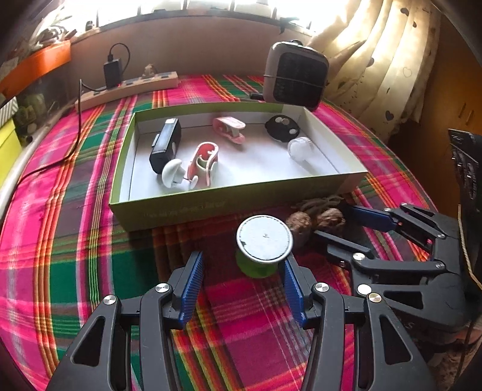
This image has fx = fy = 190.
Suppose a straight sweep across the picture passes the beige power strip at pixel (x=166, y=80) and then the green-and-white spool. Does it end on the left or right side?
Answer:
right
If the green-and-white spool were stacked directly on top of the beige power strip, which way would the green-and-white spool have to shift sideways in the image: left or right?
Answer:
left
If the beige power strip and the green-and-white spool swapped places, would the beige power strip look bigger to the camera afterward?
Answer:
yes
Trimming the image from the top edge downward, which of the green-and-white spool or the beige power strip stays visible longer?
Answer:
the green-and-white spool
